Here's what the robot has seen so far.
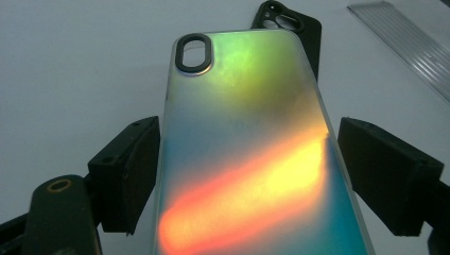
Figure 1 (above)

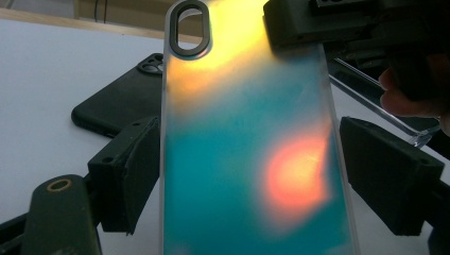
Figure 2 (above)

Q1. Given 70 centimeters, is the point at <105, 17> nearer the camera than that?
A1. No.

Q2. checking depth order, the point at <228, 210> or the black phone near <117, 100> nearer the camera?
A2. That's the point at <228, 210>.

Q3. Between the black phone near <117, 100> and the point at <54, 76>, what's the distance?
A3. That's roughly 7.5 centimeters.

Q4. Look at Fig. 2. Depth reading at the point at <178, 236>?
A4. I'd say 7.5 centimeters.

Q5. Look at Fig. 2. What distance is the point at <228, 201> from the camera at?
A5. 7.8 centimeters.

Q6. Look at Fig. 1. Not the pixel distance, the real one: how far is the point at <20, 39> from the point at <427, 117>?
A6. About 38.3 centimeters.

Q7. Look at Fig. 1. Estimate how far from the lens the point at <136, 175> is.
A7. Somewhere near 7.2 centimeters.

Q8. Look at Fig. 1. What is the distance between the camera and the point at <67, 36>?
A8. Roughly 20.1 centimeters.

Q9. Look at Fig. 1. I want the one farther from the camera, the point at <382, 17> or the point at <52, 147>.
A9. I think the point at <382, 17>.

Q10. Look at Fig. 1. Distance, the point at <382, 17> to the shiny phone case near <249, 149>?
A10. Close to 36.7 centimeters.

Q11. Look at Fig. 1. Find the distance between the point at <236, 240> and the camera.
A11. Approximately 7.3 centimeters.

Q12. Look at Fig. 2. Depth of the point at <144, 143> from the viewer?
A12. Its depth is about 7.9 centimeters.

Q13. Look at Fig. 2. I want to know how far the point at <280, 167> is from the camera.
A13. It's 8.0 centimeters away.

